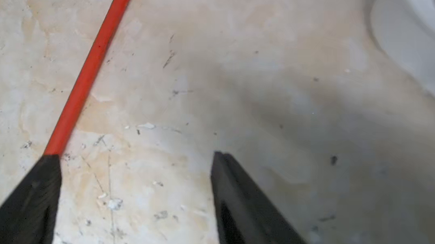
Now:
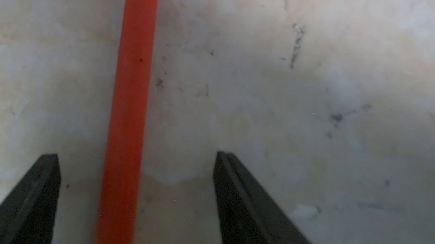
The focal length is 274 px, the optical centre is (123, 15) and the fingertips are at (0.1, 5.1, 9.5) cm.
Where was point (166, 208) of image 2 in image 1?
[95, 109]
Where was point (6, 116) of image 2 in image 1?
[47, 60]
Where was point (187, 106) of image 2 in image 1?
[116, 73]
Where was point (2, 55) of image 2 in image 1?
[52, 37]
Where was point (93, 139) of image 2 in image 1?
[75, 76]
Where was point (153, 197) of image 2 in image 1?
[92, 104]
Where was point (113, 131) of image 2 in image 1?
[82, 72]
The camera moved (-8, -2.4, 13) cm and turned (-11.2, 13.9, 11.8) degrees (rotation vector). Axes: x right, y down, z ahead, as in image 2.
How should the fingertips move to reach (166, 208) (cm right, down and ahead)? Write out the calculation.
Match in image 1: (95, 109)
Lens distortion: small
With the camera's turn undone = (95, 109) rotated by (11.2, -13.9, -11.8) degrees = (43, 66)
Shift in y = 66 - 208 = -142 px
Pixels from centre = 66 - 15 = 51 px
Depth = (focal length * move down - pixels from centre * move ahead) / shift = (274 * (-2.4) - 51 * 13) / (-142) = (-657.6 - 663) / (-142) = -1320.6 / (-142) = 9.3 cm
Right of the camera: about 1.5 cm
Down from the camera: about 6.1 cm
Offset = (right, down, depth) - fingertips = (1.5, 6.1, 9.3) - (0.1, 5.1, 9.5) = (1.4, 1.0, -0.2) cm
If I closed now, would that point be between the fingertips? yes
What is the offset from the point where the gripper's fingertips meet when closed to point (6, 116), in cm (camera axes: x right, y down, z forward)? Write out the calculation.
Match in image 1: (47, 60)
Lens distortion: small
With the camera's turn undone = (47, 60) rotated by (11.2, -13.9, -11.8) degrees = (-22, 31)
Shift in y = 31 - 116 = -85 px
Pixels from centre = 31 - 15 = 16 px
Depth = (focal length * move down - pixels from centre * move ahead) / shift = (274 * (-2.4) - 16 * 13) / (-85) = (-657.6 - 208) / (-85) = -865.6 / (-85) = 10.2 cm
Right of the camera: about -4.4 cm
Down from the camera: about 3.5 cm
Offset = (right, down, depth) - fingertips = (-4.4, 3.5, 10.2) - (0.1, 5.1, 9.5) = (-4.5, -1.6, 0.7) cm
If I closed now, would that point be between the fingertips? maybe
